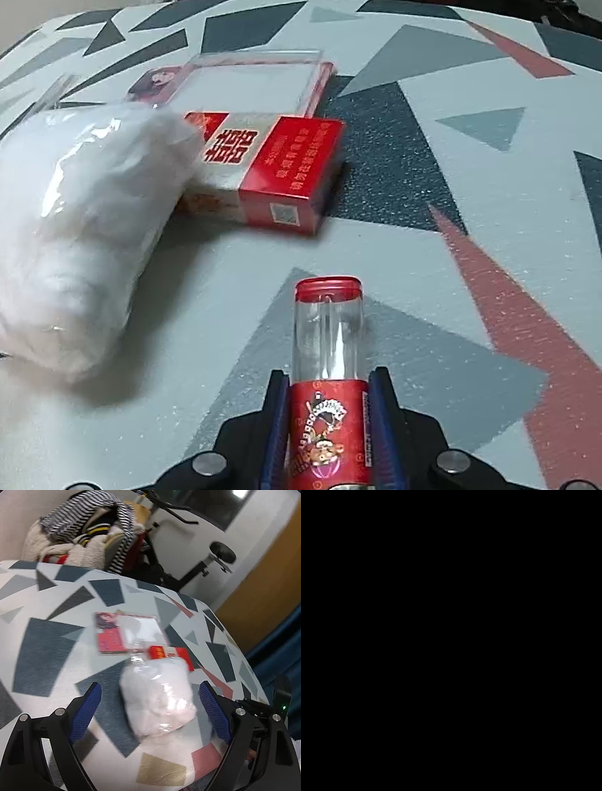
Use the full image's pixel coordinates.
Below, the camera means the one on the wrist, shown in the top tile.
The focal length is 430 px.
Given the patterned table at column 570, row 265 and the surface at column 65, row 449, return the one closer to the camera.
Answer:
the surface at column 65, row 449
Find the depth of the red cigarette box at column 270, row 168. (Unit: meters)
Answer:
approximately 0.180 meters
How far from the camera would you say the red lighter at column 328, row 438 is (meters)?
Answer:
approximately 0.107 meters
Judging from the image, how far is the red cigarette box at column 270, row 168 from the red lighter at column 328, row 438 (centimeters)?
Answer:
approximately 11.4 centimeters
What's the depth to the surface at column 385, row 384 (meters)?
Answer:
approximately 0.106 meters
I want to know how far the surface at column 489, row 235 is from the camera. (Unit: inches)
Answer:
approximately 6.9 inches
